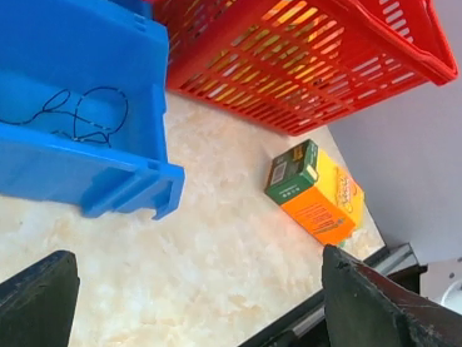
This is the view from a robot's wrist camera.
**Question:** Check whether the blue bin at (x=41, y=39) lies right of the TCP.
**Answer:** no

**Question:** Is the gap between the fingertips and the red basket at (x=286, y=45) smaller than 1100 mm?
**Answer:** yes

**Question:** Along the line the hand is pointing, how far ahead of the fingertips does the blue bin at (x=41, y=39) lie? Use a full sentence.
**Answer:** To be level with the blue bin at (x=41, y=39), the gripper must still advance 308 mm.

